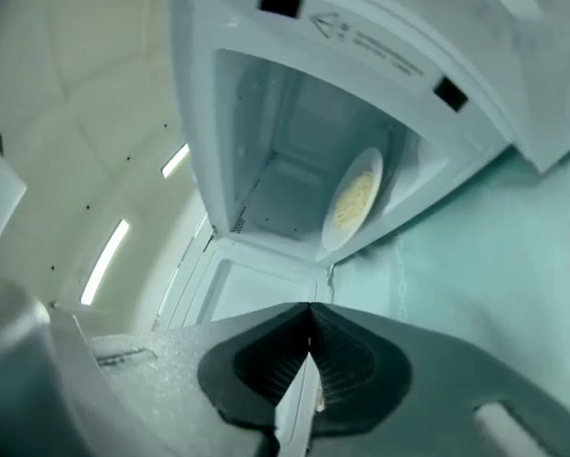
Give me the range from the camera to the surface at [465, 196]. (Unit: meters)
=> About 0.108 meters
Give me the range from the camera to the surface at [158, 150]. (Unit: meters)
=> About 2.841 meters
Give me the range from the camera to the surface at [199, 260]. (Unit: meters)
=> About 0.279 meters
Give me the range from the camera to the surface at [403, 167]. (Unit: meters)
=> About 0.151 meters
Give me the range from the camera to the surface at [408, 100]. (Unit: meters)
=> About 0.067 meters
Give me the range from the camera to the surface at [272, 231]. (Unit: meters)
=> About 0.328 meters
